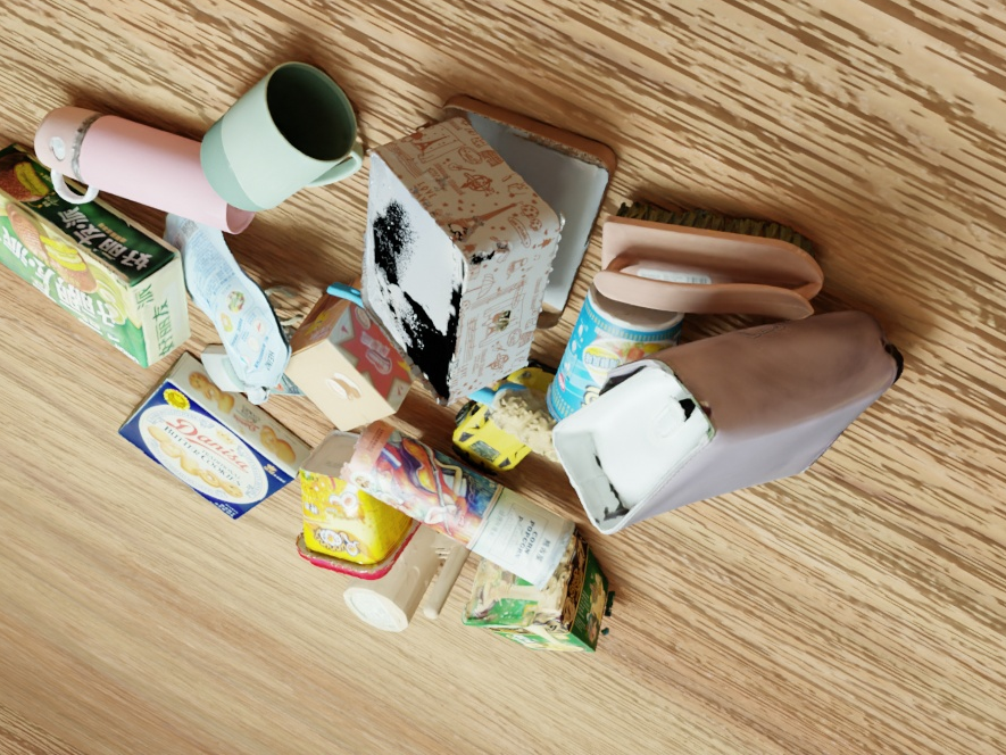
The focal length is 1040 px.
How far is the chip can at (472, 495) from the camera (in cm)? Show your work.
Edges: (354, 447), (563, 558)
Physical span across the view ≈ 22.3 cm
Span in pixels = sqrt((563 - 354)^2 + (558 - 447)^2) = 237 px
Distance = focal length * physical span / span in pixels = 1040 * 22.3 / 237 = 97.9 cm
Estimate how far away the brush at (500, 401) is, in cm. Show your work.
Edges: (326, 292), (545, 396)
Physical span across the view ≈ 20.0 cm
Span in pixels = sqrt((545 - 326)^2 + (396 - 292)^2) = 242 px
Distance = focal length * physical span / span in pixels = 1040 * 20.0 / 242 = 86.0 cm
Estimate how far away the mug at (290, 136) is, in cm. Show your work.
Edges: (201, 168), (351, 105)
Physical span across the view ≈ 12.6 cm
Span in pixels = sqrt((351 - 201)^2 + (168 - 105)^2) = 163 px
Distance = focal length * physical span / span in pixels = 1040 * 12.6 / 163 = 80.4 cm
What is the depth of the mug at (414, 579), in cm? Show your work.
Edges: (365, 623), (461, 544)
Physical span across the view ≈ 13.7 cm
Span in pixels = sqrt((461 - 365)^2 + (623 - 544)^2) = 124 px
Distance = focal length * physical span / span in pixels = 1040 * 13.7 / 124 = 114.9 cm
